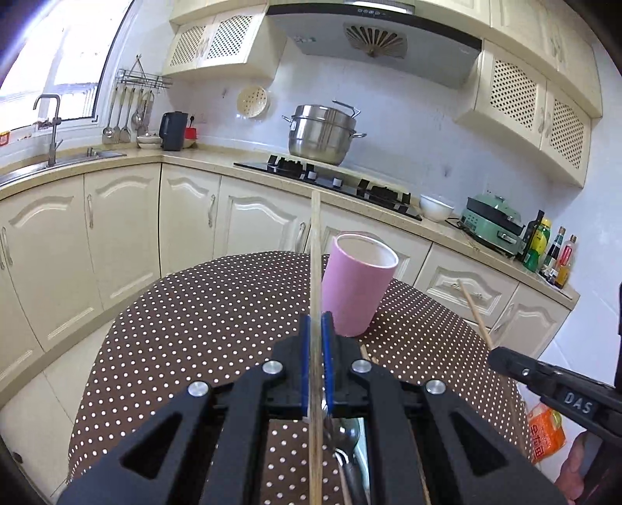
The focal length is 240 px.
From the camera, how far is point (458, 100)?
86.6 centimetres

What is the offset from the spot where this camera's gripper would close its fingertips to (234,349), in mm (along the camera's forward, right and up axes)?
(105, -84, -61)

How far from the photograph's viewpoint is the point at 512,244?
70.1 centimetres

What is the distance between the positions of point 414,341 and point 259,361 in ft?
0.727

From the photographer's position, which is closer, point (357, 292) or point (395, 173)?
point (357, 292)

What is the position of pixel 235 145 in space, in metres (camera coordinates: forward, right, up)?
(1.394, -0.510, 0.755)

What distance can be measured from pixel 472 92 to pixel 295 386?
46.61 inches

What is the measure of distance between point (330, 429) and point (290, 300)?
7.56 inches

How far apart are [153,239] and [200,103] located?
1.075m

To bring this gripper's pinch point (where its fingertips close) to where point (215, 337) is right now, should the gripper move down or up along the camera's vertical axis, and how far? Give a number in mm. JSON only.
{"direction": "down", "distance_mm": 51}

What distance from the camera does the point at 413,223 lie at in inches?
27.85

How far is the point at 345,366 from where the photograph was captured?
0.083 meters

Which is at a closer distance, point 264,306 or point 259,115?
point 264,306

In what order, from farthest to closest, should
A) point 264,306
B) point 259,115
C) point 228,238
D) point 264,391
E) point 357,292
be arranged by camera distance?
point 259,115
point 228,238
point 264,306
point 357,292
point 264,391

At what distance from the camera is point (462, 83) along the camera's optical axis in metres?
0.786

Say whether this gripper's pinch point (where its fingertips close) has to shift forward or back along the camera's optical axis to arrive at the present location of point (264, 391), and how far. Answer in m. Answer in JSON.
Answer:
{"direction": "back", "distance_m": 0.062}

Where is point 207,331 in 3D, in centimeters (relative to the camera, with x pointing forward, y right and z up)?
(24.4, -12.0, -8.1)

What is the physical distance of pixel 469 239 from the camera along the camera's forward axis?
0.782 meters

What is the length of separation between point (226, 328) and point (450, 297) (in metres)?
0.776

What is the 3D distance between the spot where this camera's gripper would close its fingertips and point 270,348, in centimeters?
14.4

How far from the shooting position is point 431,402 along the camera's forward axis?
0.189 feet

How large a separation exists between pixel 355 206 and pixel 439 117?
33.10 inches

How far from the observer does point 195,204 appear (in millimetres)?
951

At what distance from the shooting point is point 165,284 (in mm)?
289

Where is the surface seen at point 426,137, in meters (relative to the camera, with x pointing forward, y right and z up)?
(1.058, 0.607, 0.659)

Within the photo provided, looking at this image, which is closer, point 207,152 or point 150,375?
point 150,375

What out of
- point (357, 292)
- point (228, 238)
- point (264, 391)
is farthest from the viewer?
point (228, 238)
